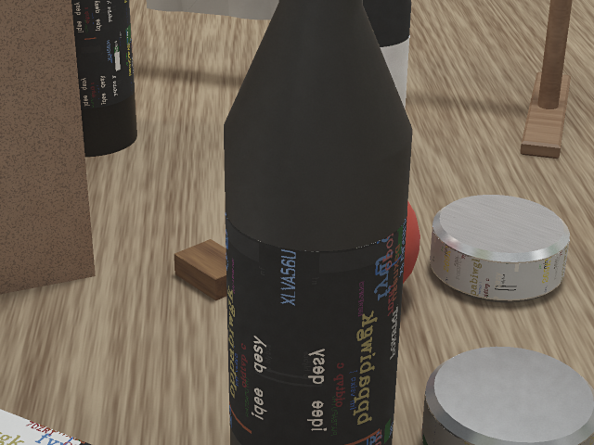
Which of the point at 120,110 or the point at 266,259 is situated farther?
the point at 120,110

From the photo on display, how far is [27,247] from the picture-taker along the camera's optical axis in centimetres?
67.6

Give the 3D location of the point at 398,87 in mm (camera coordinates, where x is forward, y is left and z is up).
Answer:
(769, -70, 93)

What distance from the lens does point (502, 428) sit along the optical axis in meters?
0.520

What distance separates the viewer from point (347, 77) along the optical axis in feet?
1.361

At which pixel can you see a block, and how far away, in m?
(203, 268), 0.683 m

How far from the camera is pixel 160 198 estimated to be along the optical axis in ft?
2.619

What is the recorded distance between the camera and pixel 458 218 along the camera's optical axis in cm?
70.3

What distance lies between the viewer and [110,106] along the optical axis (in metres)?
0.848

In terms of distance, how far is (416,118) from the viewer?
3.062 ft

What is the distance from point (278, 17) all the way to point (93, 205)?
39.8 centimetres

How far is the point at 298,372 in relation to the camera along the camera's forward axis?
46.1 centimetres

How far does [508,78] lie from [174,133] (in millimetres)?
319

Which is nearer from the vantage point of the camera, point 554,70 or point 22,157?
point 22,157

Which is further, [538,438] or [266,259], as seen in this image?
[538,438]

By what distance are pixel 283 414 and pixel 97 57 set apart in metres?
0.430

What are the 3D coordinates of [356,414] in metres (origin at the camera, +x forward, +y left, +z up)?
(0.477, -0.026, -0.082)

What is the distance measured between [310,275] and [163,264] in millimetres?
293
